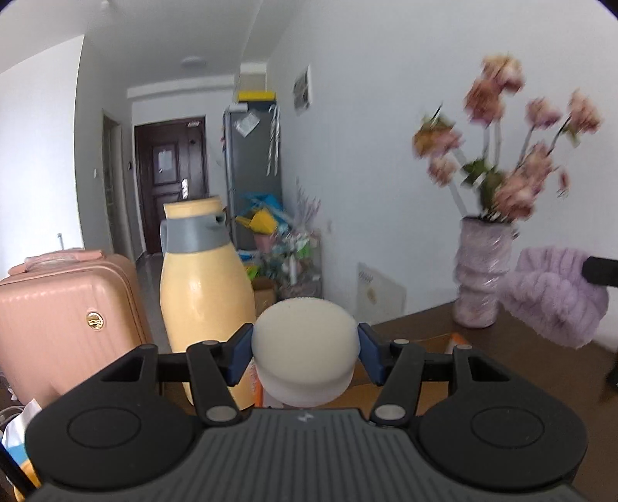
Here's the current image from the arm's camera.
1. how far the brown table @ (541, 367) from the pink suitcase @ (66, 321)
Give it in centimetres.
80.1 centimetres
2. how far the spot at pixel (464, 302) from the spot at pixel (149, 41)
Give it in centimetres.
344.6 centimetres
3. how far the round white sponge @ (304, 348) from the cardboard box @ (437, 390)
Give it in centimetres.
39.3 centimetres
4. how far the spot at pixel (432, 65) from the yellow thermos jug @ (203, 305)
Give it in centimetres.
104.9 centimetres
